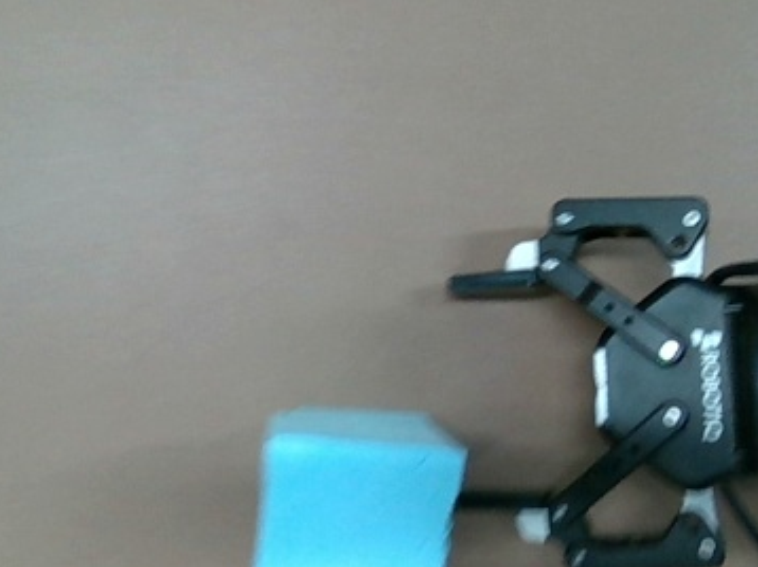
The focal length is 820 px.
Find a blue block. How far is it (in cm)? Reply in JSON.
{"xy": [358, 481], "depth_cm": 25.6}
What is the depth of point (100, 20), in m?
0.350
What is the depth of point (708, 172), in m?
0.369
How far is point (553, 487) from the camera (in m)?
0.380
